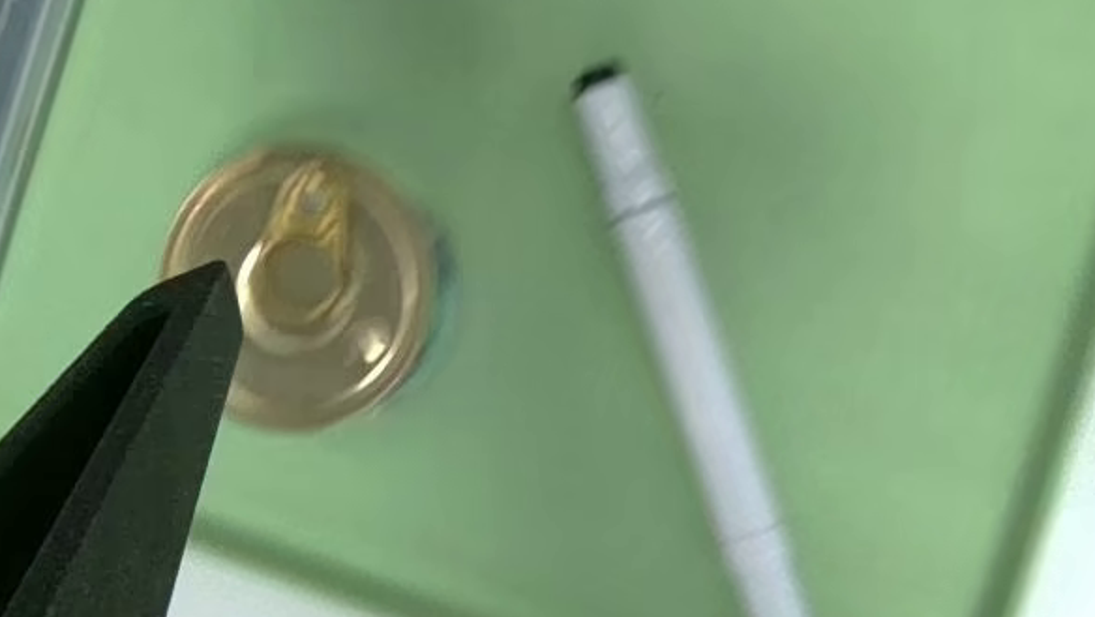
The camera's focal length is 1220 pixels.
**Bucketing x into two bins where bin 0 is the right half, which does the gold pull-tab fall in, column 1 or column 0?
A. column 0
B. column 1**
B

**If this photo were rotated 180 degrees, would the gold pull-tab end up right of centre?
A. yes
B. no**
A

